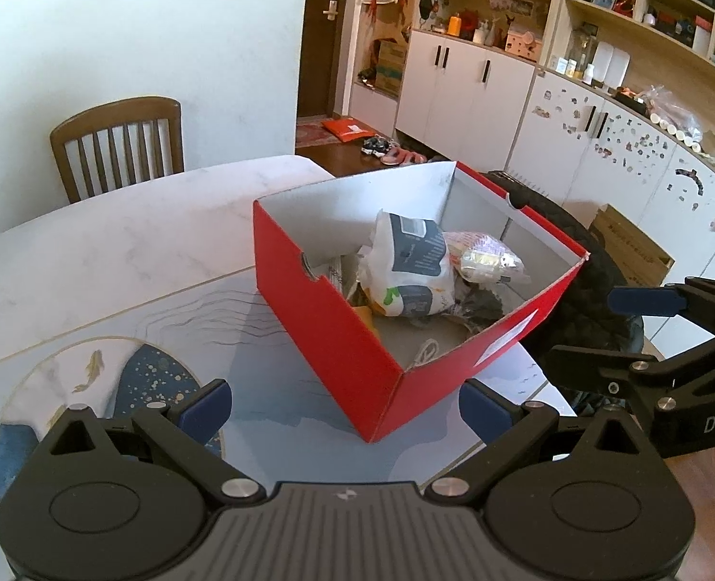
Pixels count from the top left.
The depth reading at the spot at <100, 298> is 33.2 centimetres.
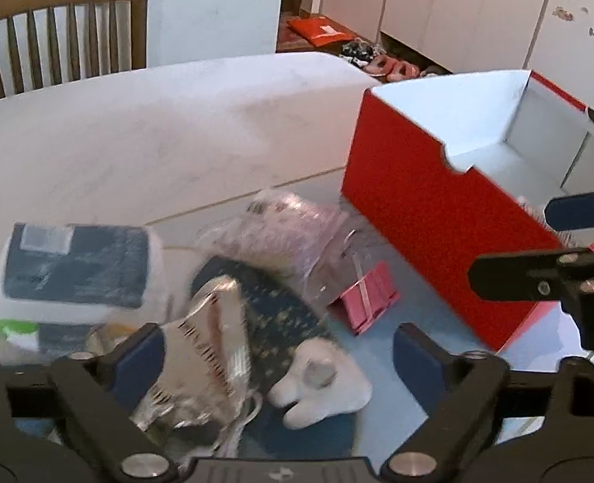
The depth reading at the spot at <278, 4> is 127.1 centimetres.
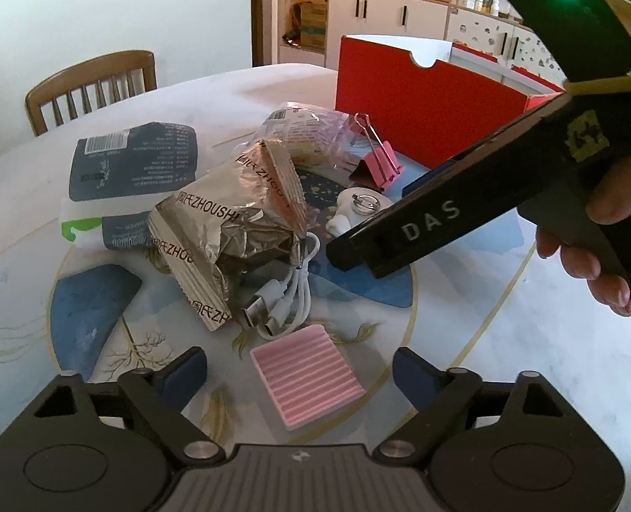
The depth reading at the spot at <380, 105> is 31.9 centimetres.
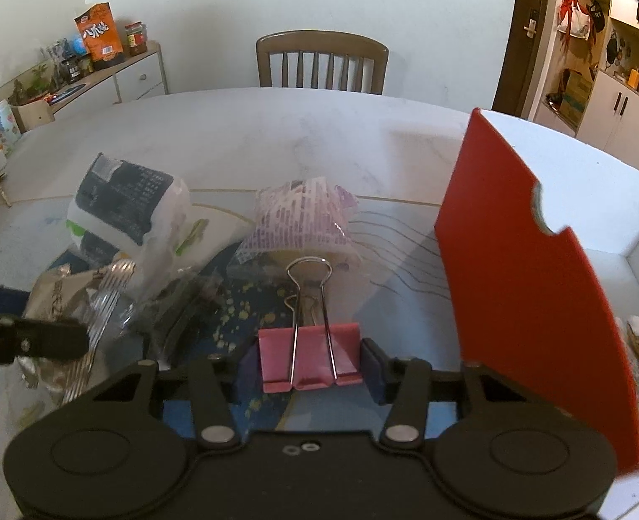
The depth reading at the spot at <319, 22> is 83.8 centimetres.
